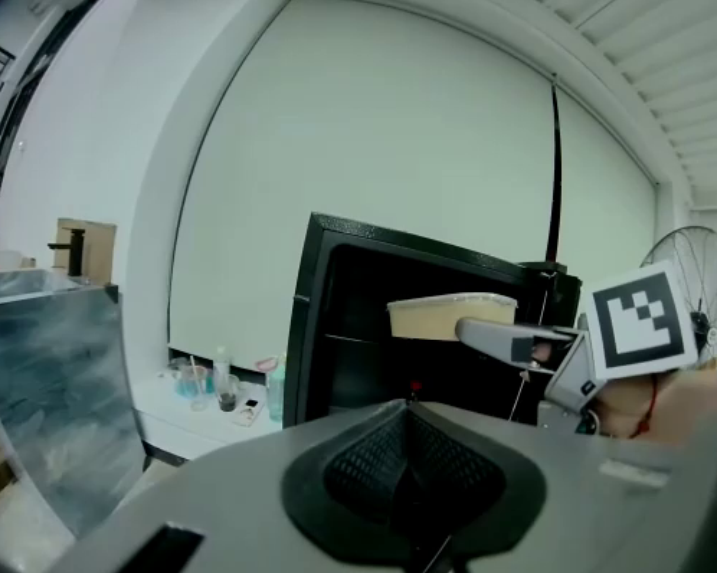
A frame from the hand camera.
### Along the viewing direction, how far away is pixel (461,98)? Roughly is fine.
797 mm

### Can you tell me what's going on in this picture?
A hand-held gripper with a square black-and-white marker is holding a pale, lidded tub in front of an open black box-like compartment, with a large pale panel behind it.

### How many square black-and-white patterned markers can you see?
There is one.

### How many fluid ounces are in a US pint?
There are 16 US fluid ounces in a US pint.

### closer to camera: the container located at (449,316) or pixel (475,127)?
the container located at (449,316)

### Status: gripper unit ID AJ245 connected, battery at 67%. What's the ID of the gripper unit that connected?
The gripper unit ID is AJ245.

